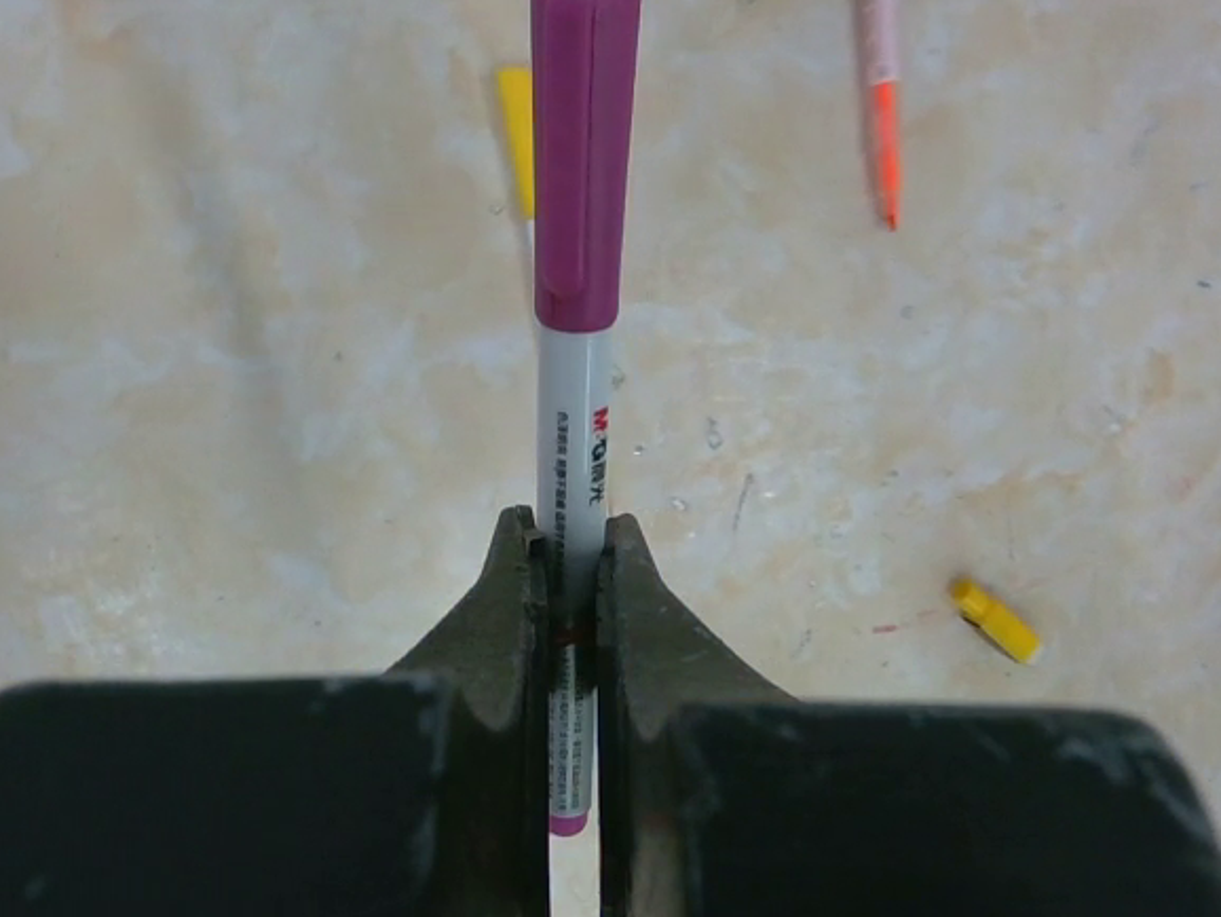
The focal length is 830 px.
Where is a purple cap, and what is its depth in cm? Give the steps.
Position in the image: (581, 3)
Edges: (535, 146), (628, 146)
Size in the image = 628 - 535 = 93 px
Real size: about 1.0 cm
Depth = focal length * real size / size in the image = 830 * 1.0 / 93 = 8.9 cm
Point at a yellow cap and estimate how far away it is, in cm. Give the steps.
Position in the image: (981, 607)
Edges: (953, 582), (1035, 655)
Size in the image = sqrt((1035 - 953)^2 + (655 - 582)^2) = 110 px
Real size: about 3.8 cm
Depth = focal length * real size / size in the image = 830 * 3.8 / 110 = 28.7 cm
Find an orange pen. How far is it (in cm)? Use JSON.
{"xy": [888, 115], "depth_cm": 25.9}
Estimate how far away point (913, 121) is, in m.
0.267
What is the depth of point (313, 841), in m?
0.031
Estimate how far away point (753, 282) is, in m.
0.264
